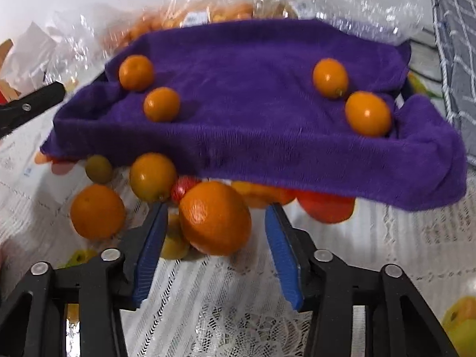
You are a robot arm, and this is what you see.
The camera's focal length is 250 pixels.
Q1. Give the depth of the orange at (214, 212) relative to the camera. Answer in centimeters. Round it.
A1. 10 cm

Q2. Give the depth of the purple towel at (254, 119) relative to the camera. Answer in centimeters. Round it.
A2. 20 cm

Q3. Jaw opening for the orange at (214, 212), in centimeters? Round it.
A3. 3 cm

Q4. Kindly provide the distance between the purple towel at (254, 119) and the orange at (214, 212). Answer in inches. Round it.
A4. 4 in

